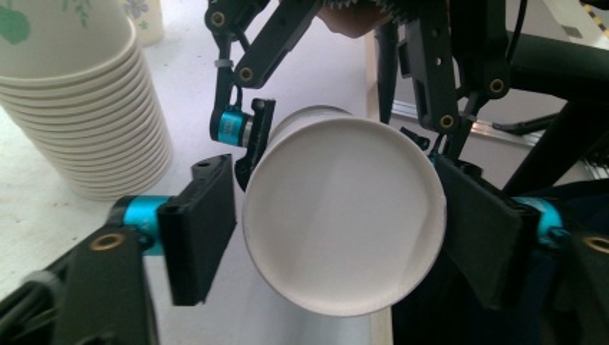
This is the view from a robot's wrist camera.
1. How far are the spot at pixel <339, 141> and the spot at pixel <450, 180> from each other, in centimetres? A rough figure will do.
4 cm.
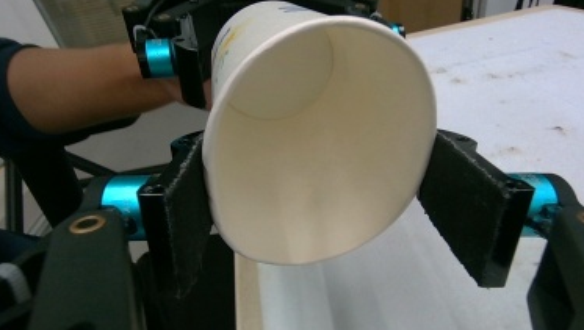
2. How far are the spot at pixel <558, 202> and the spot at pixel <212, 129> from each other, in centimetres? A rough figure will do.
7 cm.
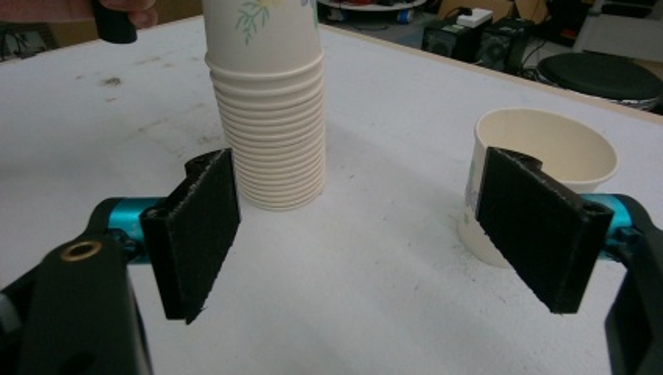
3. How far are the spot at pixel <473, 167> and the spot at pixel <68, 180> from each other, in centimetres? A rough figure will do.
32 cm.
